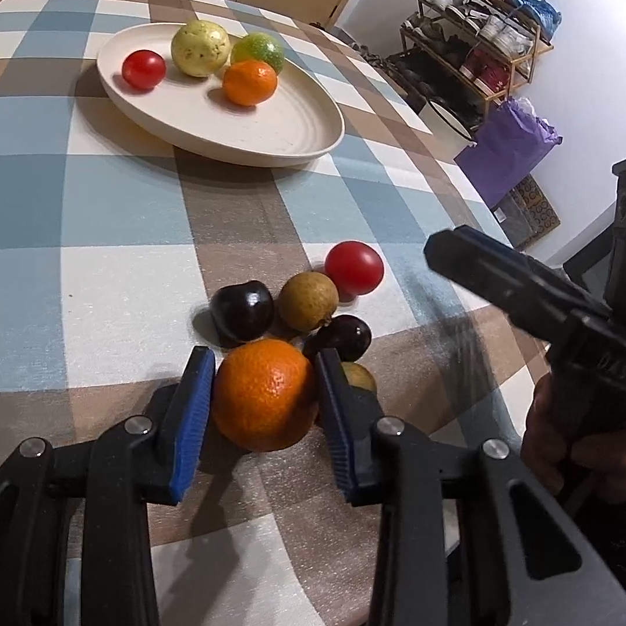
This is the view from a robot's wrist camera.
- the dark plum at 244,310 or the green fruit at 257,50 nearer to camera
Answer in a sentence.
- Of the green fruit at 257,50 and the dark plum at 244,310, the one nearer the lens is the dark plum.
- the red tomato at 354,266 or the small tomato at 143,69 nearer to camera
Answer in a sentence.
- Of the small tomato at 143,69 and the red tomato at 354,266, the one nearer the lens is the red tomato.
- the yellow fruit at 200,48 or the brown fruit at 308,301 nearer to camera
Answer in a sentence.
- Of the brown fruit at 308,301 and the yellow fruit at 200,48, the one nearer the lens is the brown fruit.
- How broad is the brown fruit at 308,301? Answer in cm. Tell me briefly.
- Measured across, the brown fruit at 308,301 comes to 3.3 cm.
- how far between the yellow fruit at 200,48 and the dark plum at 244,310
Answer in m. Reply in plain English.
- Straight-line distance, the yellow fruit at 200,48 to the dark plum at 244,310: 0.231 m.
